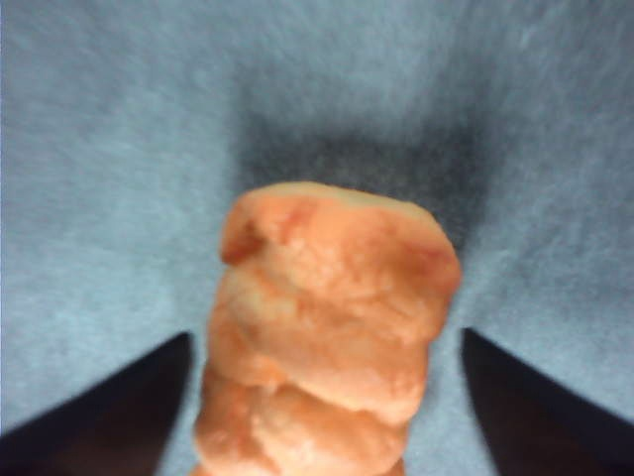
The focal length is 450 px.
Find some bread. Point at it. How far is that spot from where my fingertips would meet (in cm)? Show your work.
Where the fingertips would meet: pixel (328, 343), depth ≈ 12.3 cm
Bread: pixel (327, 338), depth ≈ 8.5 cm
Forward = object depth - fingertip depth = 8.5 - 12.3 = -3.8 cm
Right of the fingertips ≈ -0.1 cm
Down from the fingertips ≈ -1.0 cm
Distance = √(forward² + right² + down²) = √((-3.8)² + (-0.1)² + (-1.0)²) = 3.9 cm
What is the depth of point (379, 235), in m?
0.087
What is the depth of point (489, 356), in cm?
10.2
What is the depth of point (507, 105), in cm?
11.7
